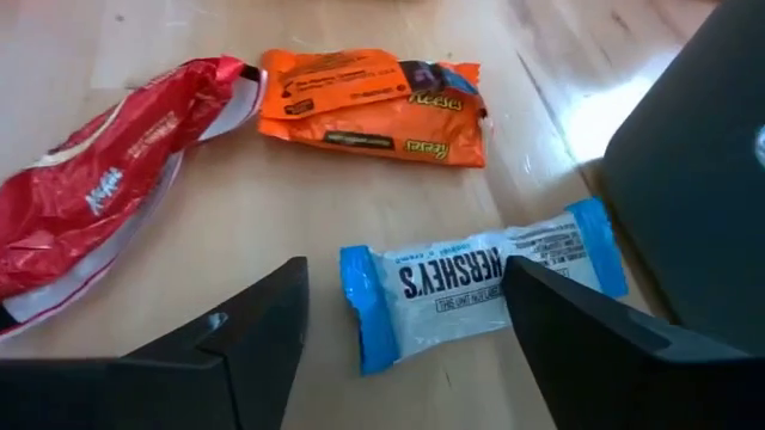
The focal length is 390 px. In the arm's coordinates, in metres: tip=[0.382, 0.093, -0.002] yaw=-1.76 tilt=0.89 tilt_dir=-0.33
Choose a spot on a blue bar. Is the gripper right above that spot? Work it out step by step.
Blue bar: pixel (479, 287)
Spot straight below the gripper: (418, 277)
Error right in the picture ≈ 0.015 m
Error up in the picture ≈ -0.004 m
Picture right, in the arm's axes = (cos(yaw), sin(yaw)) = (cos(-1.76), sin(-1.76)) = (-0.188, -0.982)
Picture up, in the arm's axes = (-sin(yaw), cos(yaw)) = (0.982, -0.188)
Move = error right · picture right + error up · picture up = 0.015 · (-0.188, -0.982) + (-0.004) · (0.982, -0.188) = (-0.007, -0.014) m
Goal = tip + move = (0.382, 0.093) + (-0.007, -0.014) = (0.375, 0.079) m
Distance to move = √((-0.007)² + (-0.014)²) = 0.016 m
Lined up (within 0.02 m)? 0.016 < 0.02, so yes
